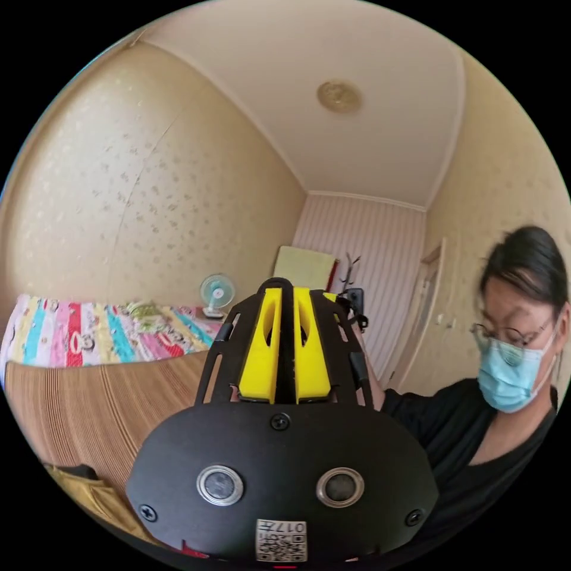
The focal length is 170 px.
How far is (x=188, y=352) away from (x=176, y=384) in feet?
1.189

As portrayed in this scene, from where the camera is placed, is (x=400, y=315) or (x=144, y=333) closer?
(x=144, y=333)

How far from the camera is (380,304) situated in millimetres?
2536

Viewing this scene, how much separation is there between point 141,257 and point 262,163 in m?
2.068

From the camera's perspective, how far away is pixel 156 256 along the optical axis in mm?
1378

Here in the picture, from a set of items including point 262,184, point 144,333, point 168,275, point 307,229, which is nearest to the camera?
point 144,333

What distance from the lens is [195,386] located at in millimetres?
782

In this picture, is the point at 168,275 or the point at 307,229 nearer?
the point at 168,275

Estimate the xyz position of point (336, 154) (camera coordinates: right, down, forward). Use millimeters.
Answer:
(738, -2050, 1966)

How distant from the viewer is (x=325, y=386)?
63 millimetres

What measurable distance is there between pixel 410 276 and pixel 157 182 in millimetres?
3646

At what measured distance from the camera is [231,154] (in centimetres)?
163.8

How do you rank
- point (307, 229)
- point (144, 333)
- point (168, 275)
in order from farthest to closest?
1. point (307, 229)
2. point (168, 275)
3. point (144, 333)

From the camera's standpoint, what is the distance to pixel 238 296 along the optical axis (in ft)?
8.265

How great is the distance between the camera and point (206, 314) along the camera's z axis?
1811mm

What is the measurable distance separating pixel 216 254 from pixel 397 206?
10.658 ft

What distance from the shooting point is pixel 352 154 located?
1860 millimetres

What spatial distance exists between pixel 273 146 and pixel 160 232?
2141 millimetres

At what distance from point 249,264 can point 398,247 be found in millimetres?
2558

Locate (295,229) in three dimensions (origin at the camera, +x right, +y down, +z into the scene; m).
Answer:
(0.166, -1.274, 3.334)

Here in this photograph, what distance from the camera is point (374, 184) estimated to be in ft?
7.782

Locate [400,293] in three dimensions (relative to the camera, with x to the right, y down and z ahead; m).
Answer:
(1.884, 0.041, 2.425)
